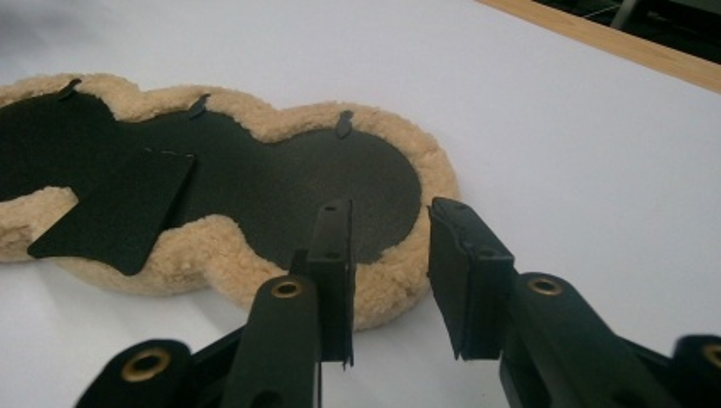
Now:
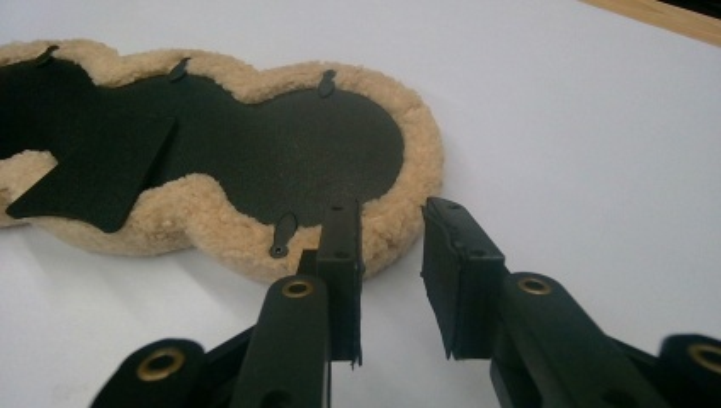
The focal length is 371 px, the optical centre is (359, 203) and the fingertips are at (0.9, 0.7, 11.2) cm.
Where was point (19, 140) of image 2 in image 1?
[41, 175]
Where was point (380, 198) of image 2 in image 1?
[398, 245]
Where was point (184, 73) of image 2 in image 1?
[203, 110]
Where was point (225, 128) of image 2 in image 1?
[245, 168]
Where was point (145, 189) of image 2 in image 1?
[164, 230]
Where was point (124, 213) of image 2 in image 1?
[144, 255]
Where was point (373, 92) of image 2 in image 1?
[390, 134]
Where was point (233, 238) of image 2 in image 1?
[253, 284]
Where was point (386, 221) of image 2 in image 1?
[405, 270]
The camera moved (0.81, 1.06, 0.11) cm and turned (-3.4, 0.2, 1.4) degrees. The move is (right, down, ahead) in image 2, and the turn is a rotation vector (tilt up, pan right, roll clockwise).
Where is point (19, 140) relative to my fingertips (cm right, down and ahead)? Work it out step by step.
Same point in image 1: (41, 175)
Lens distortion: small, but the parallax is too slight for a reliable depth
Depth ≈ 18.4 cm
Right of the camera ≈ -17.1 cm
Down from the camera ≈ -3.2 cm
Offset = (right, down, depth) - fingertips = (-17.1, -3.2, 18.4) - (0.9, 0.7, 11.2) = (-18.0, -3.9, 7.2) cm
Between the fingers? no
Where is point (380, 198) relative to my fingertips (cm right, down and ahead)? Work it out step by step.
Same point in image 1: (398, 245)
Lens distortion: small
Without the rotation = (398, 245) rotated by (3.4, -0.2, -1.4) degrees = (397, 222)
Disparity in y = 222 - 198 = 24 px
Pixels from centre = 222 - 203 = 19 px
Depth = (focal length * move down - pixels from centre * move ahead) / disparity = (371 * 1.06 - 19 * 0.11) / 24 = (393.26 - 2.09) / 24 = 391.17 / 24 = 16.3 cm
Right of the camera = (x - centre x) * depth / focal length = (380 - 359) * 16.3 / 371 = 0.9 cm
Down from the camera = (y - centre y) * depth / focal length = (198 - 203) * 16.3 / 371 = -0.2 cm
Offset = (right, down, depth) - fingertips = (0.9, -0.2, 16.3) - (0.9, 0.7, 11.2) = (0.0, -0.9, 5.1) cm
Between the fingers? no
